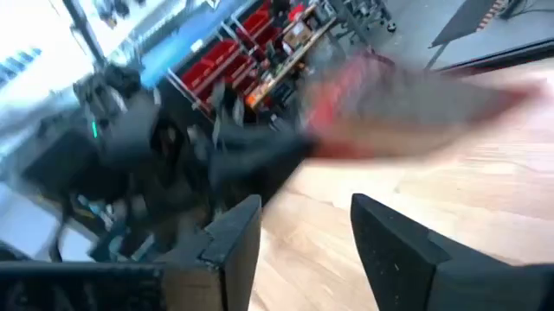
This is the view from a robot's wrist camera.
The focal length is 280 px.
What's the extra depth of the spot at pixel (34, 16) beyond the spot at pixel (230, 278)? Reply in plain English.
By about 267.6 centimeters.
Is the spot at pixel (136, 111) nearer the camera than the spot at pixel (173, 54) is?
yes
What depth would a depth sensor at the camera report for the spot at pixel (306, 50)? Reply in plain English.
The camera is 324.5 centimeters from the spot at pixel (306, 50).
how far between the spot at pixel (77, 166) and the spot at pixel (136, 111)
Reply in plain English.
My estimate is 6.4 centimeters.
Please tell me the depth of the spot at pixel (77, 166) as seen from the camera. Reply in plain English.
21.2 centimeters.
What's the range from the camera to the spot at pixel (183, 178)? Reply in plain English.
It's about 22.3 centimeters away.
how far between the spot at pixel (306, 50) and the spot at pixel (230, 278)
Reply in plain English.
It comes to 344.1 centimeters.
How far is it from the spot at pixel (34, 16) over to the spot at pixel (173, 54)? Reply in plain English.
Roughly 172.5 centimeters in a straight line.
